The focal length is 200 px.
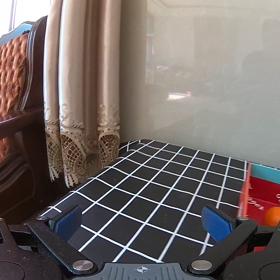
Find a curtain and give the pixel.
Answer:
[83,79]

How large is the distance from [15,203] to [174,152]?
1.691ft

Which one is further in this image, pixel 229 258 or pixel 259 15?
pixel 259 15

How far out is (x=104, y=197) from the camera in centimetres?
28.3

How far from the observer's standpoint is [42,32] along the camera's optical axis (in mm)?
529

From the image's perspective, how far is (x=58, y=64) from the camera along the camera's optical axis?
46.2 centimetres

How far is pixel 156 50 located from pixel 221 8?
0.215 m

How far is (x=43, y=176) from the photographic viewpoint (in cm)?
61.3

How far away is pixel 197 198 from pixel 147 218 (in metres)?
0.091

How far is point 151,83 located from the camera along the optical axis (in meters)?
0.549

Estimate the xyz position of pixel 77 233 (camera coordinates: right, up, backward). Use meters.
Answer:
(-0.074, -0.109, -0.210)

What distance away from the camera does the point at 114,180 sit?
33.0 centimetres

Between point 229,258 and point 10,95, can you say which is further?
point 10,95

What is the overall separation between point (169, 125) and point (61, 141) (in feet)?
0.979

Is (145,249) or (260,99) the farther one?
(260,99)

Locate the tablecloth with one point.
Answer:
(156,182)

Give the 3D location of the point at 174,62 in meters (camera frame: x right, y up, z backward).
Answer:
(0.089, 0.205, -0.502)

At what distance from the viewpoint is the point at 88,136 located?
1.819ft

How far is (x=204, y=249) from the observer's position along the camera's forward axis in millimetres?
194
